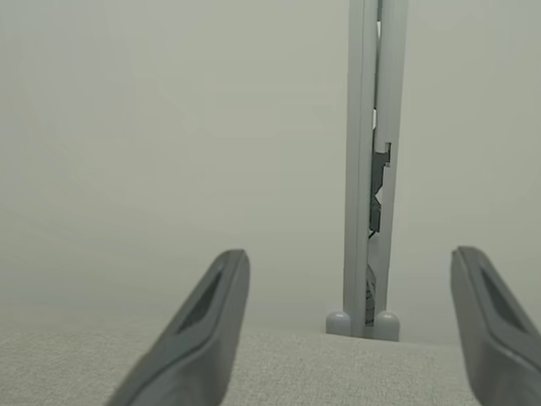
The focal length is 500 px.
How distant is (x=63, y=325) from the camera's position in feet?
1.640

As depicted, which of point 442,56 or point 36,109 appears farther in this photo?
point 36,109

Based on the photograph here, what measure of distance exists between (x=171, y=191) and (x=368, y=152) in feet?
0.984

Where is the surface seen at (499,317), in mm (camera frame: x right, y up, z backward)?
(39, -19, -80)

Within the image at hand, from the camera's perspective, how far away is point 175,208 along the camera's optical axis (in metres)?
0.780

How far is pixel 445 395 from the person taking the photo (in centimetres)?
36.1

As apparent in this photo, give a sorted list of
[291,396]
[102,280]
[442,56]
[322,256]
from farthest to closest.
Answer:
[102,280], [322,256], [442,56], [291,396]

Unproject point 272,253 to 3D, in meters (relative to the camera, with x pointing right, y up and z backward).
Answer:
(0.004, -0.075, -0.756)

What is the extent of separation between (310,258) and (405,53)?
318mm

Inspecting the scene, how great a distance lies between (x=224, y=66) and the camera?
0.702 metres

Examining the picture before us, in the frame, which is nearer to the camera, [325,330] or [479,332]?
[479,332]

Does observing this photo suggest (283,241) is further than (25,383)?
Yes

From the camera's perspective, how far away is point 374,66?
653 mm

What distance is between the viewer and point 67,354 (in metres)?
0.437

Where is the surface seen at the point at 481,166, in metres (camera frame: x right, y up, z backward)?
(0.283, 0.049, -0.645)

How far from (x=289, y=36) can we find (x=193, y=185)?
25.5 centimetres

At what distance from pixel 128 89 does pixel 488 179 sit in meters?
0.519

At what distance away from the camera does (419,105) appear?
0.649 m

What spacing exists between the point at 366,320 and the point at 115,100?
49.3 centimetres

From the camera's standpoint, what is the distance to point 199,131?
736 millimetres

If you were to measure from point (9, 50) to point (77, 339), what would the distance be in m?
0.507

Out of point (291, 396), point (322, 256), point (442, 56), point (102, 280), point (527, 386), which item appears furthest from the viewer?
point (102, 280)

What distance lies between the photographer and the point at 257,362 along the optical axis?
41.7 centimetres
